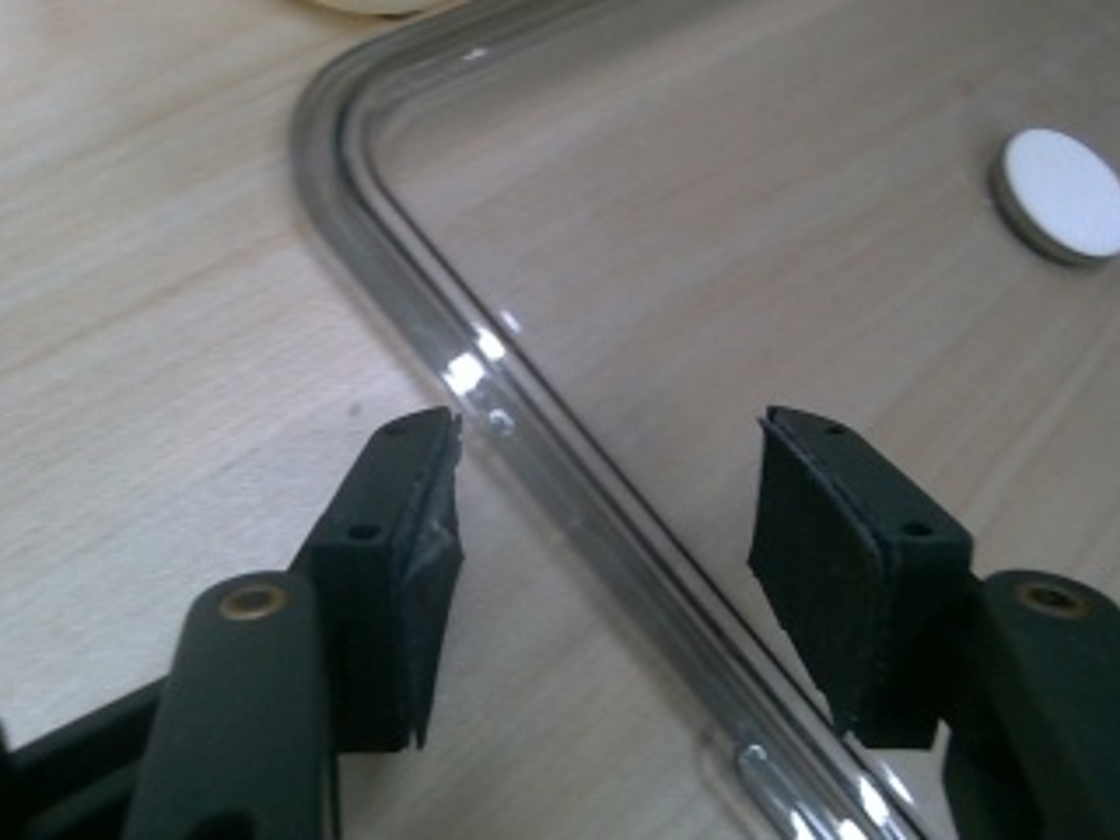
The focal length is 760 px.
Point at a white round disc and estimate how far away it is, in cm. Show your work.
Location: (1062, 190)
Edges: (1008, 142), (1117, 251)
Size in pixels = √((1117 - 1008)² + (251 - 142)²) = 154 px
Real size ≈ 3.5 cm
Distance = focal length × real size / size in pixels = 760 × 3.5 / 154 = 17.3 cm
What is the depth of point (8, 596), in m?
0.10
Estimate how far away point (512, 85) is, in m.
0.15
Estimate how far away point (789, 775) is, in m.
0.11
